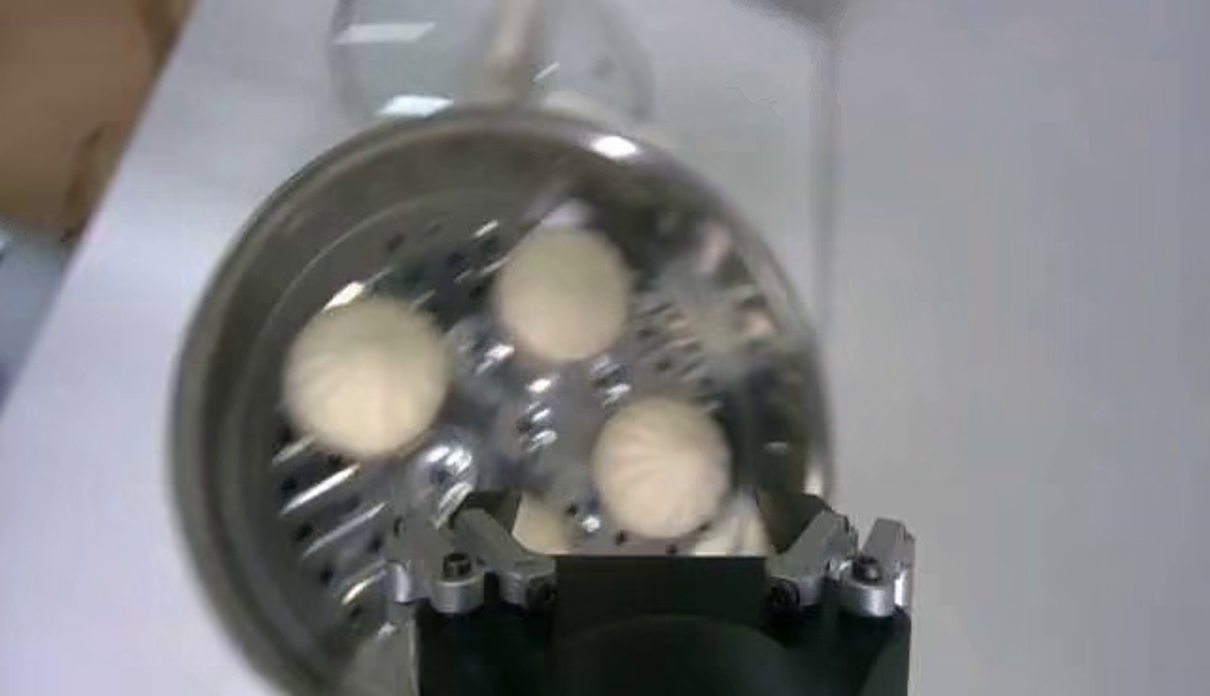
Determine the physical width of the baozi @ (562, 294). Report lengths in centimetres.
7 cm
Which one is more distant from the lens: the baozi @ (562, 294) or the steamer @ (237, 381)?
The baozi
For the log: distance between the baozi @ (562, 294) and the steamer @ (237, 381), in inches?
6 in
